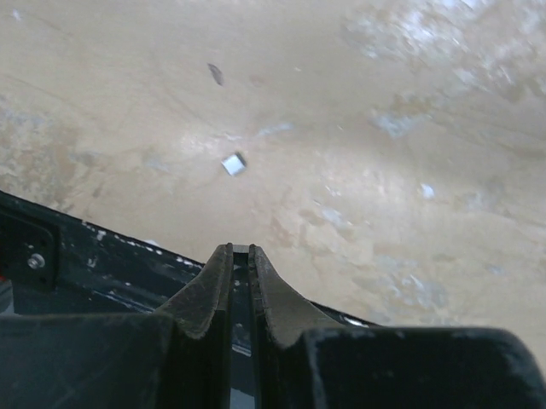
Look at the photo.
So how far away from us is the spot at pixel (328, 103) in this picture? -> 22.7 cm, roughly.
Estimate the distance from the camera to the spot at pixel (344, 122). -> Close to 23.0 cm.
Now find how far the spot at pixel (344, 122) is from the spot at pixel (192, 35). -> Around 10.7 cm.
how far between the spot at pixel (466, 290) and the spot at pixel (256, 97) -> About 18.9 cm, straight-line.
